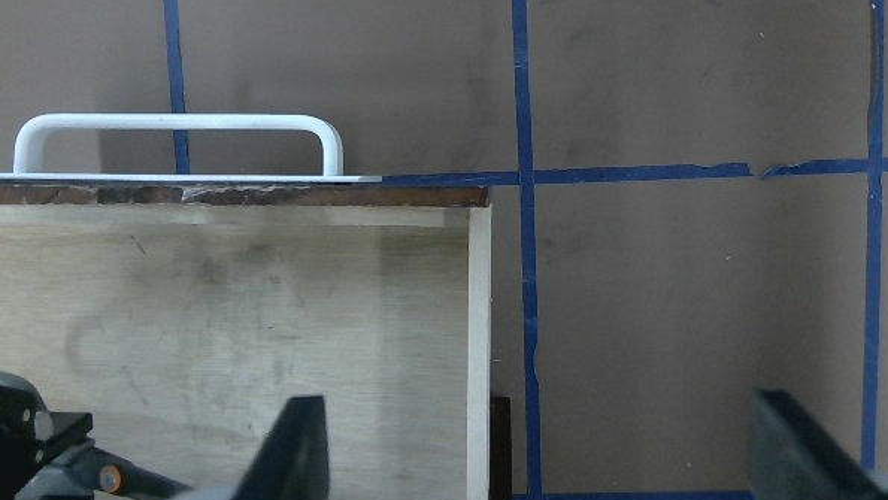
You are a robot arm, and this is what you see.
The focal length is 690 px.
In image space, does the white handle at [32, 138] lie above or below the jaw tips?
Above
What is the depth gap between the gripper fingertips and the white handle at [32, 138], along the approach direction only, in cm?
19.7 cm
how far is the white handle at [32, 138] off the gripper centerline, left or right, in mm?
Left 241 mm
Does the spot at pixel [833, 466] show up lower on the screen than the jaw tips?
Yes
